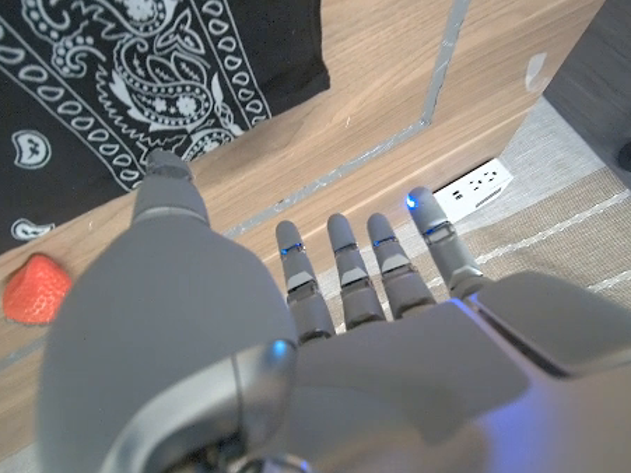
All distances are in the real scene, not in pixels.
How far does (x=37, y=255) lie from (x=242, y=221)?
0.17 meters

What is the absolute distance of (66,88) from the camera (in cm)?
15.6

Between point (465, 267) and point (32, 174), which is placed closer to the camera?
point (465, 267)

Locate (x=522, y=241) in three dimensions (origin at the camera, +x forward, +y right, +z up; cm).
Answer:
(59.4, 38.4, -0.9)

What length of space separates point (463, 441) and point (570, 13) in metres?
0.46

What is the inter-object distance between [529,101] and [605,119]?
75.8 cm

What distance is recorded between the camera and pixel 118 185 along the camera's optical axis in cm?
21.3

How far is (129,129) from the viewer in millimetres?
188

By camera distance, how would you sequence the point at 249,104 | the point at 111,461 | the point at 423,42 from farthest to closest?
the point at 423,42, the point at 249,104, the point at 111,461

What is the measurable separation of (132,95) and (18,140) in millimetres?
62

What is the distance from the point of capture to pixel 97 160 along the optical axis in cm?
19.2

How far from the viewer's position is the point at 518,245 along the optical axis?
593 mm

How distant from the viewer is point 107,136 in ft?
0.60

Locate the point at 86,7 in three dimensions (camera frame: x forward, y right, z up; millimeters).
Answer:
(138, -103, 94)

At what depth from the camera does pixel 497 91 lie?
398 millimetres

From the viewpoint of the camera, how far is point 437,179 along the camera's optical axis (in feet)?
1.73

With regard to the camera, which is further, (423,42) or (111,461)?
(423,42)

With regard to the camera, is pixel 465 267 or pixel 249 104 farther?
pixel 249 104

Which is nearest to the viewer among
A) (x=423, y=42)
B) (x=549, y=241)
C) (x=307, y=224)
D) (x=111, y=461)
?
(x=111, y=461)

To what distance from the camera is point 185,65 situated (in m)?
0.18

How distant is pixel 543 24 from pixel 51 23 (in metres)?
0.42

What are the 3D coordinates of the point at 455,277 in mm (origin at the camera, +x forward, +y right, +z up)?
(121, 53, -15)

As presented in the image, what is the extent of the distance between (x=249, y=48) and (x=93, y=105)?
0.09m
